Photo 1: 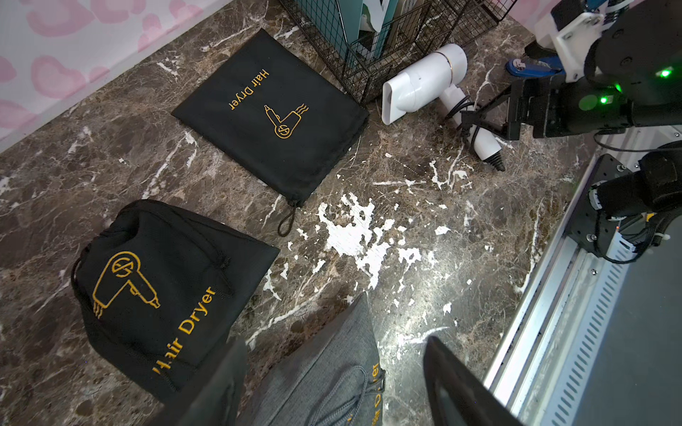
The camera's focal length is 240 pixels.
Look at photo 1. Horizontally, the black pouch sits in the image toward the left.
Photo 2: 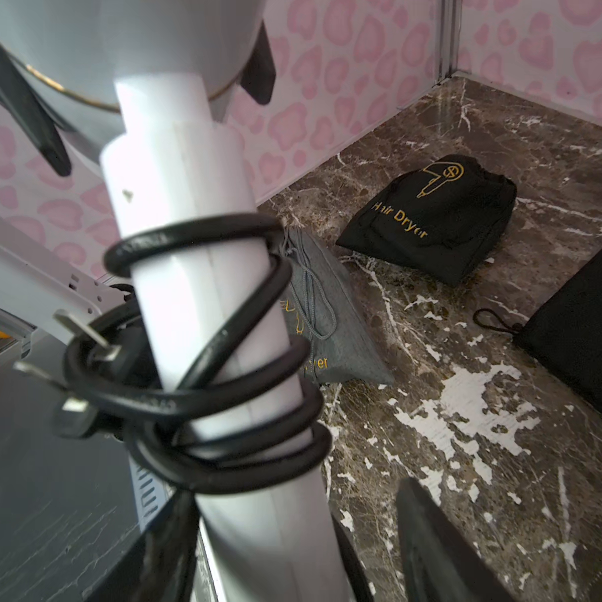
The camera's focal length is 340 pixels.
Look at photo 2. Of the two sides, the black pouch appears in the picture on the right.
